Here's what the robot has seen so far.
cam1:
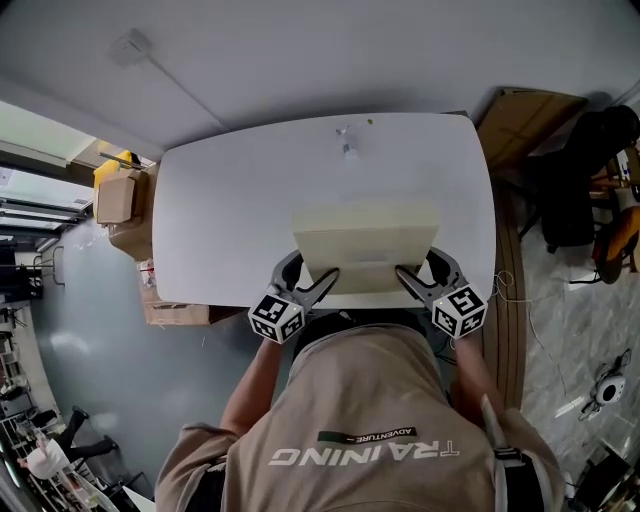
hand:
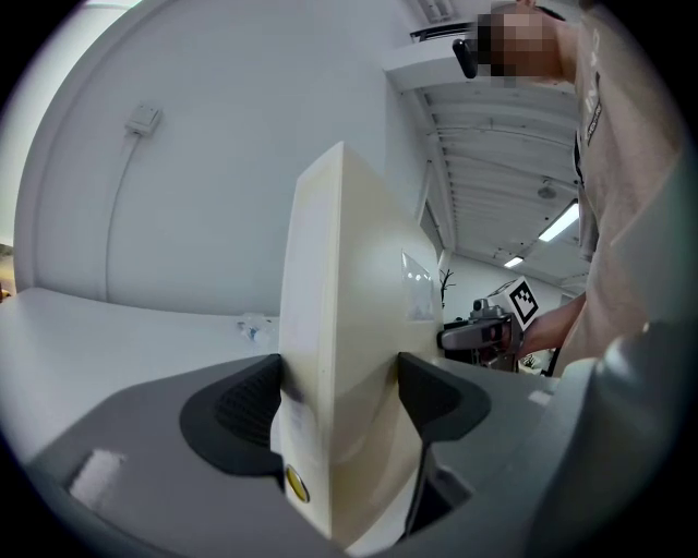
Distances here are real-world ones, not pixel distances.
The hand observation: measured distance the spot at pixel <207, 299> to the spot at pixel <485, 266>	625.4 centimeters.
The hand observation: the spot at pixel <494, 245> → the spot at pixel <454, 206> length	206.0 centimeters.
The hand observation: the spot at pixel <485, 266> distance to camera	437.7 centimeters.
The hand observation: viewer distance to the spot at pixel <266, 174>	47.9 centimeters.
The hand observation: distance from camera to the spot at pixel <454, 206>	265.1 centimeters.
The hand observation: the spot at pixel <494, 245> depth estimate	344.7 centimeters.
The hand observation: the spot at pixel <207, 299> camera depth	44.2 centimeters.
